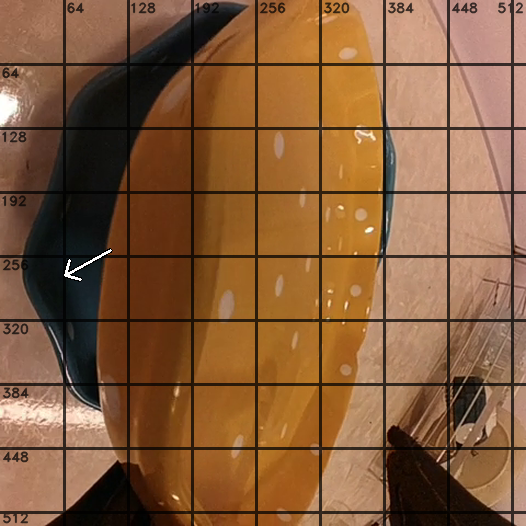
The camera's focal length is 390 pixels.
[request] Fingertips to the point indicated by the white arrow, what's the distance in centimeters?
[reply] From the fingertips, the distance to the point indicated by the white arrow comes to 8.1 centimeters.
